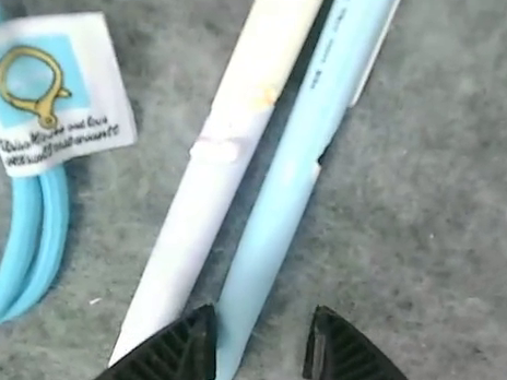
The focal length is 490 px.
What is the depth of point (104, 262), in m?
0.126
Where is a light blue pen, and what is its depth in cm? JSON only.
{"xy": [303, 170], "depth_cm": 11.7}
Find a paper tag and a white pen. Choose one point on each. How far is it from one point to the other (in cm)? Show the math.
Paper tag: at (42, 88), depth: about 11.2 cm
White pen: at (227, 170), depth: about 11.7 cm
Offset across the image: about 4.5 cm
Depth offset = 11.7 - 11.2 = 0.5 cm
Distance = sqrt(offset across the image^2 + depth offset^2) = sqrt(4.5^2 + 0.5^2) = 4.5 cm
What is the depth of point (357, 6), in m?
0.106
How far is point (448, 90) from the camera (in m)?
0.112
